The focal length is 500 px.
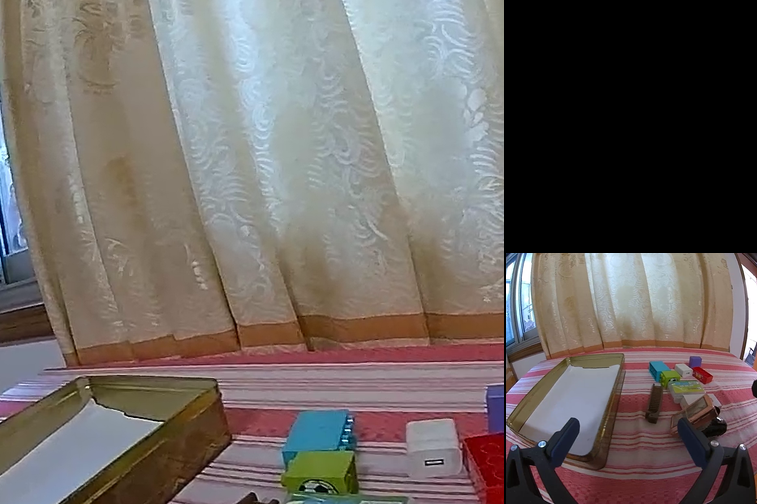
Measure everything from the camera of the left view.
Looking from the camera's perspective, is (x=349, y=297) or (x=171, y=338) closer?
(x=349, y=297)

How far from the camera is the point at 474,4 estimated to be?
45.7cm

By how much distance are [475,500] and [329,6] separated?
518 mm

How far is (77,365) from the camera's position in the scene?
795 millimetres

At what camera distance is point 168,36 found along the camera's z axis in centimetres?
59.7

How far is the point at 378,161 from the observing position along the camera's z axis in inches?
21.05

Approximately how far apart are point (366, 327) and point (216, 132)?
29.9 centimetres

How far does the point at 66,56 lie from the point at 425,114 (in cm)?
50.4

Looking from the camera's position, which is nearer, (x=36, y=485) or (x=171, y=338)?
(x=36, y=485)

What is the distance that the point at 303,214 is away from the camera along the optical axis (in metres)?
0.607

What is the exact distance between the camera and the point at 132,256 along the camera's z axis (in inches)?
27.50

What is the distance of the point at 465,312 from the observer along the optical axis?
0.540 m

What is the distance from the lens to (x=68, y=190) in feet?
2.309

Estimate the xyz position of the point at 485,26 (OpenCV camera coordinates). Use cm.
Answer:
(23.0, -25.8, 45.8)

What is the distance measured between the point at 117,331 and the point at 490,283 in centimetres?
52.8

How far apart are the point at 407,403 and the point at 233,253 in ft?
0.981

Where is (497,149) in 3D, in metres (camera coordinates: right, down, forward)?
(0.249, -0.120, 0.476)

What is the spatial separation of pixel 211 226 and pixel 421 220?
0.830 ft

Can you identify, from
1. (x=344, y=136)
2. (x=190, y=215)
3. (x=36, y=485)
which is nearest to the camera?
(x=36, y=485)

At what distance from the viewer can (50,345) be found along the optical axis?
0.872 m

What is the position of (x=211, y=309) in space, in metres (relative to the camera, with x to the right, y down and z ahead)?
(-0.054, 0.075, 0.662)

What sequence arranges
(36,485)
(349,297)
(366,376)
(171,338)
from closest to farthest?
(36,485) → (366,376) → (349,297) → (171,338)

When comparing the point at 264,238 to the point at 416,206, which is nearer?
the point at 416,206
